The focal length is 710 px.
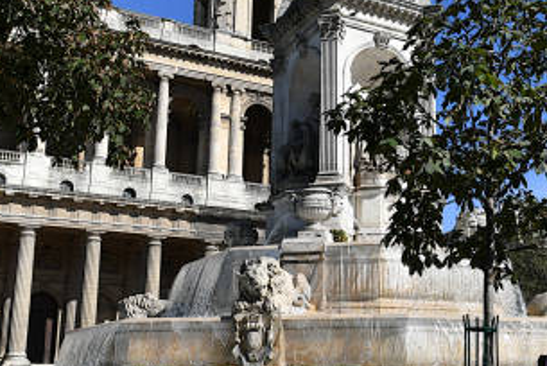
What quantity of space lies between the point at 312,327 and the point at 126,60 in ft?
14.1

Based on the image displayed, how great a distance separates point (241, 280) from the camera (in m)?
10.1

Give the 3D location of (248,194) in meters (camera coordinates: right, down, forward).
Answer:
(-1.40, 0.70, 41.84)

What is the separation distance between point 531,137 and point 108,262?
39.8 m

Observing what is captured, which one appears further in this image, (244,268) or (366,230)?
(366,230)

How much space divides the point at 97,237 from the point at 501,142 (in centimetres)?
3396

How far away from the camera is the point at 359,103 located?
5.05 m

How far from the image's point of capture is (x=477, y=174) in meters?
4.50

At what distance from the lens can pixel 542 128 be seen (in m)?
4.56

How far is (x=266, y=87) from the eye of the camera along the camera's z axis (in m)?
44.2

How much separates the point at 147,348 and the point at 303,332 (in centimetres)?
250

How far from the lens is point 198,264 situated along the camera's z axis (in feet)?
52.0

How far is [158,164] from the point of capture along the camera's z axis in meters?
40.2

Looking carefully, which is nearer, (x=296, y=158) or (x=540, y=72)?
(x=540, y=72)

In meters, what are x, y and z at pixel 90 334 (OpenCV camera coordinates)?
(-3.29, 2.77, 13.30)

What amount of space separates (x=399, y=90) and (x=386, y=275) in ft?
23.0

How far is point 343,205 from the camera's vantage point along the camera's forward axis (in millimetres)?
13595

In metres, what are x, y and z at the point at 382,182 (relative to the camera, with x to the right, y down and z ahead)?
(2.39, -0.02, 15.20)

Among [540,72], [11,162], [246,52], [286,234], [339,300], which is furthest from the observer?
[246,52]

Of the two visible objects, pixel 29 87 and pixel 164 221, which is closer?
pixel 29 87

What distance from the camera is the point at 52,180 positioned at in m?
37.4

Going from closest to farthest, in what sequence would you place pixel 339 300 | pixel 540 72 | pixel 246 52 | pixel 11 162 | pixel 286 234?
pixel 540 72
pixel 339 300
pixel 286 234
pixel 11 162
pixel 246 52

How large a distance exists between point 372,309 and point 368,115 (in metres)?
6.80
